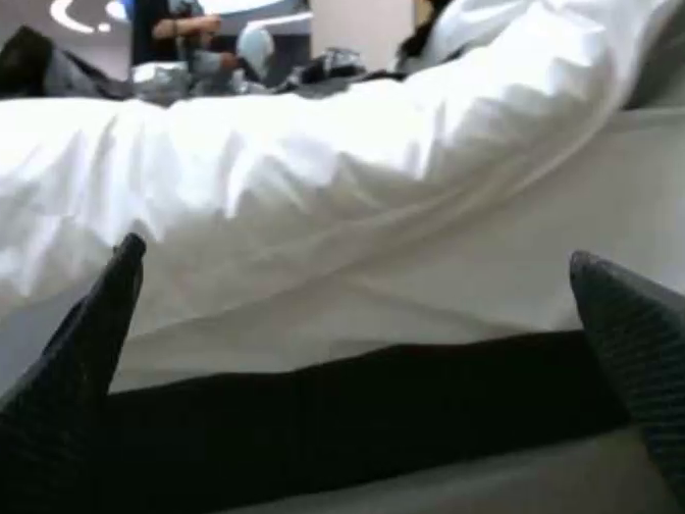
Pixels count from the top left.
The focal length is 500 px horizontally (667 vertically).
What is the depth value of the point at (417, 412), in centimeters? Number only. 61.7
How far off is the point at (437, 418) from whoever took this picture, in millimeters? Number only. 628
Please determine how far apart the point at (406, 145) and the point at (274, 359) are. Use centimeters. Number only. 22.0
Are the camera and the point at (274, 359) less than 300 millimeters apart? no
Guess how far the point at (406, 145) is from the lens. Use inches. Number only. 20.5
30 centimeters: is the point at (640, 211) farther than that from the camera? yes
